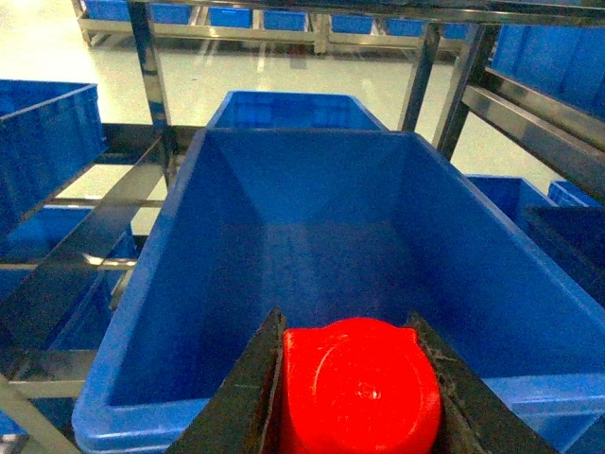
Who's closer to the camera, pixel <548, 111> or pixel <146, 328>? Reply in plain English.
Of pixel <548, 111> and pixel <146, 328>, the camera is closer to pixel <146, 328>.
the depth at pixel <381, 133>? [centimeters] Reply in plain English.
From where the picture was taken, pixel <381, 133> is about 62.0 centimeters away.
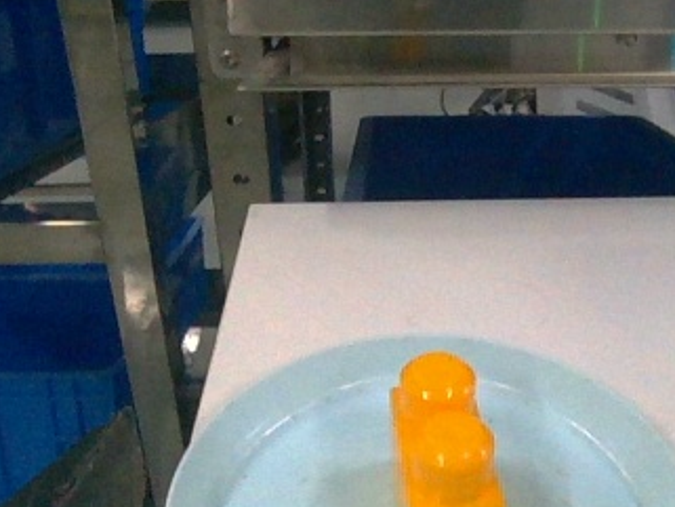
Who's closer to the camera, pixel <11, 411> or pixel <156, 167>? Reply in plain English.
Of pixel <11, 411> and pixel <156, 167>, the camera is closer to pixel <156, 167>.
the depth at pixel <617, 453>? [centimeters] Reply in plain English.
From where the picture was taken, pixel <617, 453> is about 31.8 centimeters away.
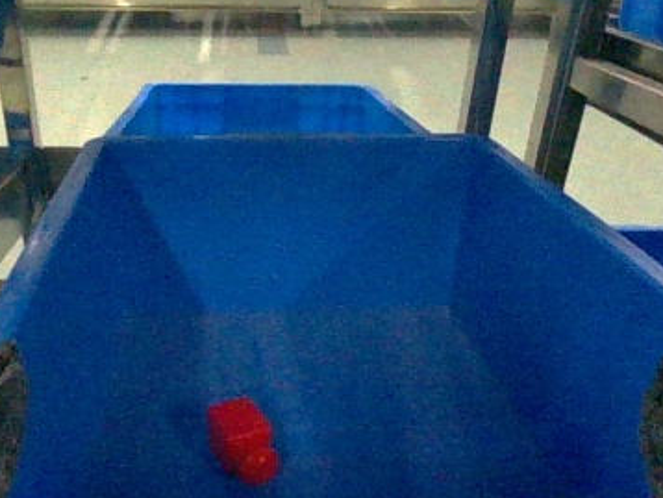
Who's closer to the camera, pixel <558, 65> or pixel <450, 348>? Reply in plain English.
Of pixel <558, 65> and pixel <450, 348>, the camera is closer to pixel <450, 348>.
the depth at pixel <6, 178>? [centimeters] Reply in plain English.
From where the picture was taken, pixel <6, 178> is about 95.2 centimeters away.
